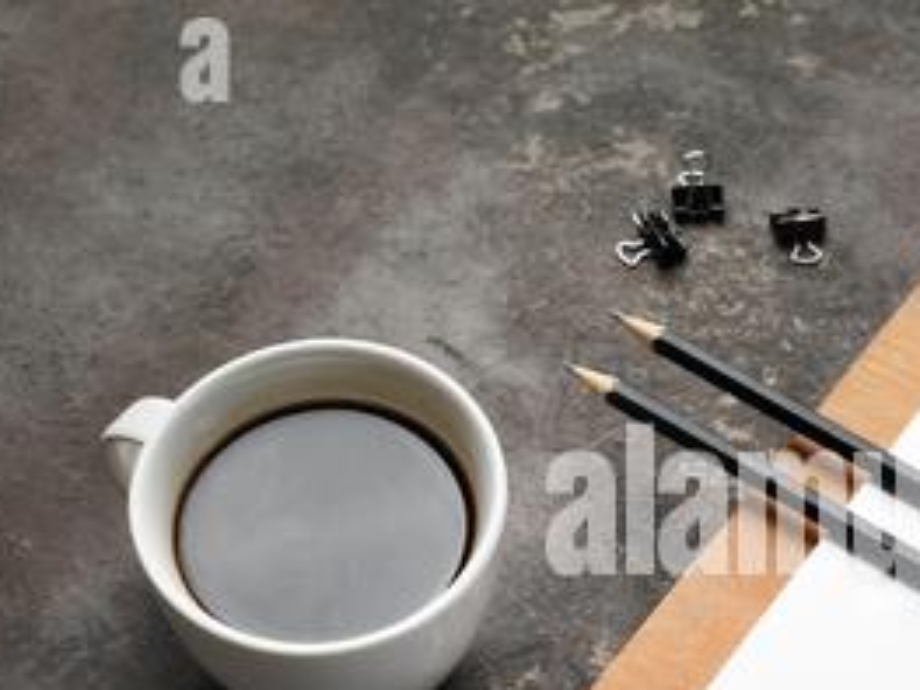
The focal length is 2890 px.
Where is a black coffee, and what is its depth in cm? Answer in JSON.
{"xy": [323, 523], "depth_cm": 70.0}
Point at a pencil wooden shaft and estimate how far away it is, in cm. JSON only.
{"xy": [886, 551], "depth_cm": 71.9}
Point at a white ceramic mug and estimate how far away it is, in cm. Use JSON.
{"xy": [313, 663], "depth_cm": 67.0}
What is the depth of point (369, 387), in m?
0.709
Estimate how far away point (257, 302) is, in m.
0.824
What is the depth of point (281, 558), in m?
0.695
